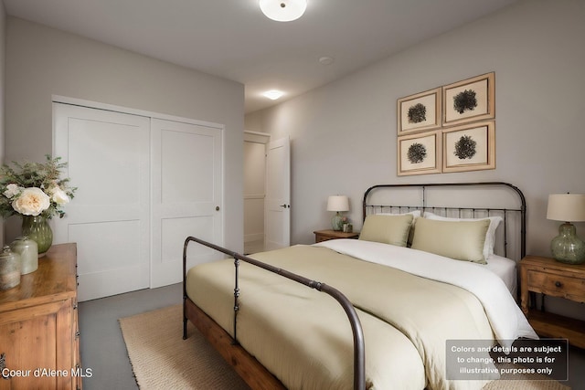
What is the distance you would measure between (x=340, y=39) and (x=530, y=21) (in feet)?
5.42

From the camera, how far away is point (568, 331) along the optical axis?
2053mm

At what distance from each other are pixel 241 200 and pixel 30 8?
2.91 m

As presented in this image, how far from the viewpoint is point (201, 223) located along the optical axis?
3922 millimetres

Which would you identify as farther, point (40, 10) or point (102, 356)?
point (40, 10)

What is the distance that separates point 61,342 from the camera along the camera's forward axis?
1.21m

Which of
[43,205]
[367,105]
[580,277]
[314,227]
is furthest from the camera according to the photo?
[314,227]

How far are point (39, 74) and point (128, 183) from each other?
1300mm

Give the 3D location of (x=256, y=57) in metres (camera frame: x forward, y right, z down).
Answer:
(3.45, -0.44, -1.67)

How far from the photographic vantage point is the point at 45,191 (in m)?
1.77

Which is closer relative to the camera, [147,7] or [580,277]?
[580,277]

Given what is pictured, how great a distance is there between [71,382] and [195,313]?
2.94 ft

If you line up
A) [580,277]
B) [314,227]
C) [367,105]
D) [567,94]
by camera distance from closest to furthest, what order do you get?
1. [580,277]
2. [567,94]
3. [367,105]
4. [314,227]

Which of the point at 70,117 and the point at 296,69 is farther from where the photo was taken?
the point at 296,69

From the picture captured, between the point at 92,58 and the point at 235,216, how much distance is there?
97.5 inches

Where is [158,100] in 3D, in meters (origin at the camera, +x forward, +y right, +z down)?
(3.51, -1.65, -1.16)

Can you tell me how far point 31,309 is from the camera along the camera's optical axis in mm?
1146

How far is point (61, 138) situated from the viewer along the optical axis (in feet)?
9.62

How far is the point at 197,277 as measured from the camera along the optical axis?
2.12 meters

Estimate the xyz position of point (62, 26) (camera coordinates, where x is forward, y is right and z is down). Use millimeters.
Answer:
(2846, -2293, -1677)

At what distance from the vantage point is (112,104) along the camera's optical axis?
10.5ft

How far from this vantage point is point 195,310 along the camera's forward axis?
2.10 m

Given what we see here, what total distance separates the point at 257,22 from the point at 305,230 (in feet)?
9.85
